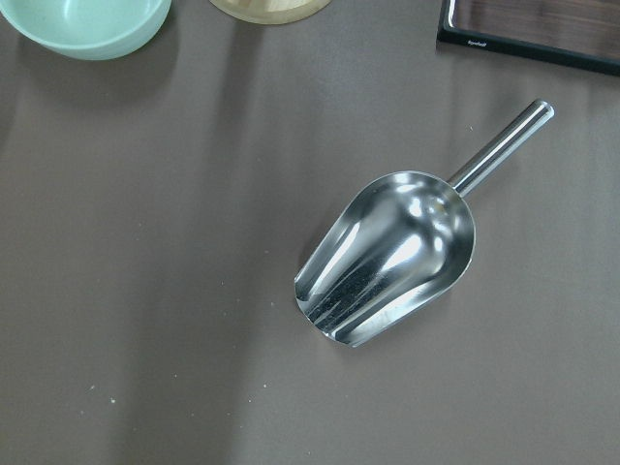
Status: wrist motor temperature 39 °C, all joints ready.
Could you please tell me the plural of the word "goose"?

The plural of "goose" is "geese".

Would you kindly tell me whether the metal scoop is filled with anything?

No, it's empty.

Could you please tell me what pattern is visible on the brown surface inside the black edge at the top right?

It has a streaky pattern that looks like wood grain.

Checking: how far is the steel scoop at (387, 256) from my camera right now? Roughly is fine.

It's 0.34 m away.

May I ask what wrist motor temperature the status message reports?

39 °C

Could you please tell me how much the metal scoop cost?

I'm sorry, but I can't tell the scoop's price from the photo.

